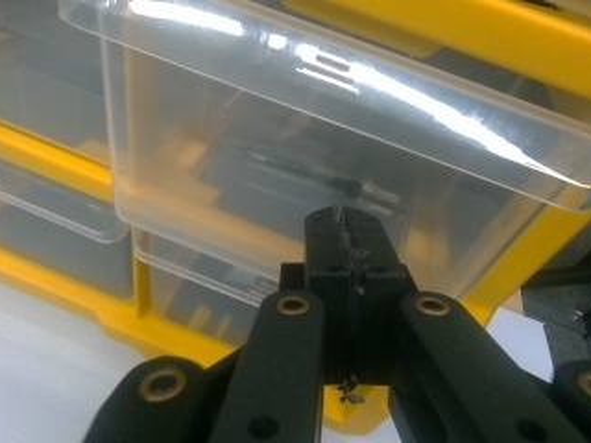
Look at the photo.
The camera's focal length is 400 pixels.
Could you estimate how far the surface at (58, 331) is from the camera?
Approximately 22.5 centimeters.
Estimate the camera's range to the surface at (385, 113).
Around 8.7 centimeters.
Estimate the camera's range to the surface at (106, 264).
Maybe 19.7 centimeters.
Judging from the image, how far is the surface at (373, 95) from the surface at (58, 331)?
Looks like 22.2 centimeters.
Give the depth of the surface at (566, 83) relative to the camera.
It's 8.7 centimeters away.
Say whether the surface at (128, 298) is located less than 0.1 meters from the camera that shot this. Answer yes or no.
No.
